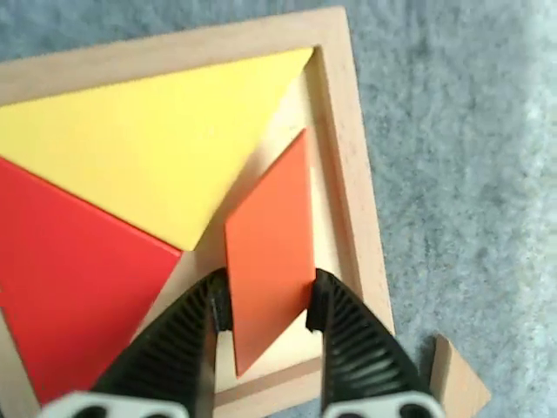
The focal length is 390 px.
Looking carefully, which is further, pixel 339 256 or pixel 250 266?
pixel 339 256

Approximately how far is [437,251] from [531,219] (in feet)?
0.142

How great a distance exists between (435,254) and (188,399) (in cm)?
10.7

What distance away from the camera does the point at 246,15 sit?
0.117 m

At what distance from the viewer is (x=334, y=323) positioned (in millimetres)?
97

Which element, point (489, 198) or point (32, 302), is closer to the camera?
point (32, 302)

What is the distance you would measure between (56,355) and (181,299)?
0.150 ft

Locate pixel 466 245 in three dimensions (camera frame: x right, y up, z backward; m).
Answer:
(0.069, -0.014, -0.152)

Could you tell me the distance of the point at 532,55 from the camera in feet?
0.470

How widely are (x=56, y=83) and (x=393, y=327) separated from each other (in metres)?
0.136

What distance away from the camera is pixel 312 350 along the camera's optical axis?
142 mm

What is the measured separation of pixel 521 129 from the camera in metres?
0.148

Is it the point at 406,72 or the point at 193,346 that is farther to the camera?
the point at 406,72

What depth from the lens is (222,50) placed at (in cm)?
10.8

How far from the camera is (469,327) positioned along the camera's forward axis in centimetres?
16.1

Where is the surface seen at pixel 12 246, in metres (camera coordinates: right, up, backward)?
(-0.074, -0.010, -0.105)

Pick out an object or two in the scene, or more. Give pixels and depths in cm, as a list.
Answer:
- orange parallelogram [271, 252]: 10.7 cm
- wooden tray [352, 174]: 12.7 cm
- yellow triangle [140, 148]: 10.7 cm

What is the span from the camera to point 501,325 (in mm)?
165
